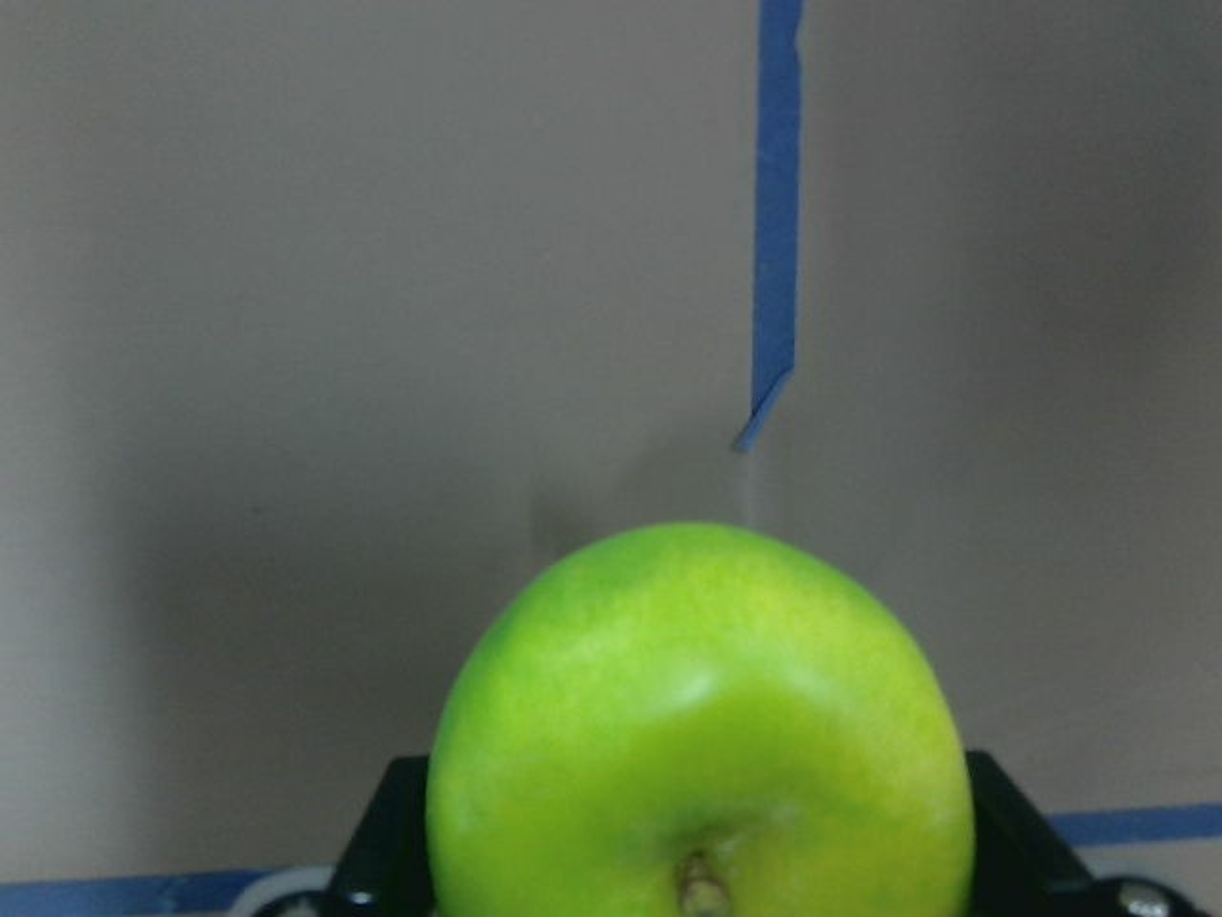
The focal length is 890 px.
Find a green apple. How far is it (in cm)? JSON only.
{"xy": [694, 726], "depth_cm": 11.5}
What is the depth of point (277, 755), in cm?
19.9
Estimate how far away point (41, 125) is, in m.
0.179
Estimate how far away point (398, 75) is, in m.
0.184
